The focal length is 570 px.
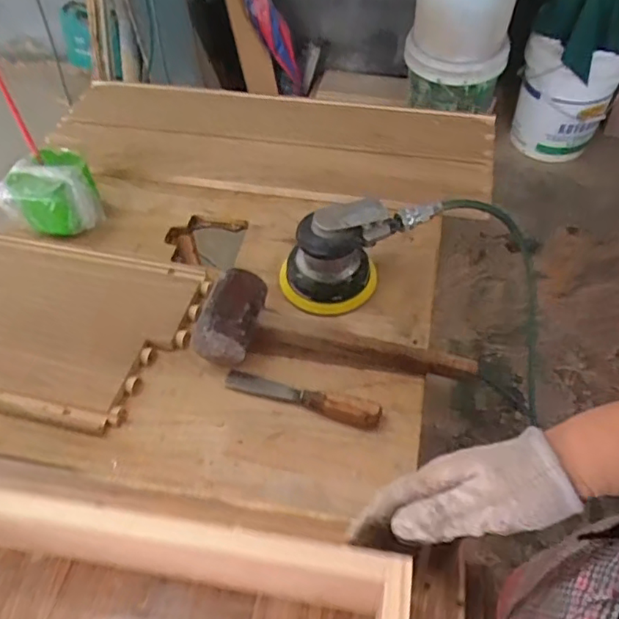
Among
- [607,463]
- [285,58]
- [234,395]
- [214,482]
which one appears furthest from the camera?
[285,58]

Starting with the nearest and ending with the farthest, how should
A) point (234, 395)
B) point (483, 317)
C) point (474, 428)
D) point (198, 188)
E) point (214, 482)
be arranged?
point (214, 482), point (234, 395), point (198, 188), point (474, 428), point (483, 317)

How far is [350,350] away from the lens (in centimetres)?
63.1

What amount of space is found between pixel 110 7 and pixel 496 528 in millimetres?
2593

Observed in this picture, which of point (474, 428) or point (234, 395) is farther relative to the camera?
point (474, 428)

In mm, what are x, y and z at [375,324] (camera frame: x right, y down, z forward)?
(78, 18, 674)

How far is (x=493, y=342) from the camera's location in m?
1.643

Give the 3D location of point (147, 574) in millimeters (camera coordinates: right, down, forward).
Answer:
(-132, 215, 463)

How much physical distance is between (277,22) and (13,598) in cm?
255.9

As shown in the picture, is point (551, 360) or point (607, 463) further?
point (551, 360)

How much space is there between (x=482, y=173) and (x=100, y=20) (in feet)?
7.282

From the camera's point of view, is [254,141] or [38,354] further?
[254,141]

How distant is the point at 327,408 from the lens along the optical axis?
588 millimetres

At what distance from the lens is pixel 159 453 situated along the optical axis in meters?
0.580

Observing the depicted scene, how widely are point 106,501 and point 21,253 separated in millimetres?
428

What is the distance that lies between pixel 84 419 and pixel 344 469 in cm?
27.5

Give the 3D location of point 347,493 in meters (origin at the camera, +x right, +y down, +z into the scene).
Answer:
(0.036, 0.177, 0.549)

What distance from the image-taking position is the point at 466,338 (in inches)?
64.46

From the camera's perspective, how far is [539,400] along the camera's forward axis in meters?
1.522

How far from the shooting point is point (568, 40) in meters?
2.057

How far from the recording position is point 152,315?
0.684 m

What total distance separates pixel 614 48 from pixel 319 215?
2091mm

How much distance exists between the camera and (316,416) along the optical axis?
1.959 ft
